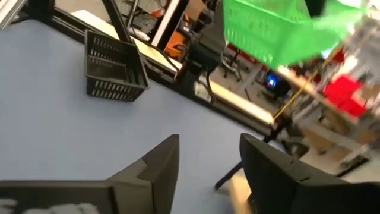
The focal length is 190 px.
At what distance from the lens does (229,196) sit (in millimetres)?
344

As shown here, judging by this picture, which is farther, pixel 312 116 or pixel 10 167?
pixel 312 116

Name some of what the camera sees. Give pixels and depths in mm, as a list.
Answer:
- loose black basket (113, 65): 429 mm

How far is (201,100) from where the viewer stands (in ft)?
1.669

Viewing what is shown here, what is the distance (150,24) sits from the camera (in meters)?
2.493

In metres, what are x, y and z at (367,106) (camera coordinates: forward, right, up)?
(2.490, 2.313, 0.037)

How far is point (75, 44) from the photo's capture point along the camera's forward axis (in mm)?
425

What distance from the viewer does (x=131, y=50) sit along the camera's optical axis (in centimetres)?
43.6

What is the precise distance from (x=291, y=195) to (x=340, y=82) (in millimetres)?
2917

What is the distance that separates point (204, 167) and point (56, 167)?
0.764 feet

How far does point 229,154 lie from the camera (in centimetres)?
43.0

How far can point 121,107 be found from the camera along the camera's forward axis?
14.23 inches

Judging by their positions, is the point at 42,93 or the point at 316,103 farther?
the point at 316,103

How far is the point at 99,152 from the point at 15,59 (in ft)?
0.715

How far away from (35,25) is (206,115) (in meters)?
0.427

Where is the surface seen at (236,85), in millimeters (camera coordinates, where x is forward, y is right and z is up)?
(3240, 776, 396)

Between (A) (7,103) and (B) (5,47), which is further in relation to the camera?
(B) (5,47)

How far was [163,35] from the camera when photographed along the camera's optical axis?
6.429 ft
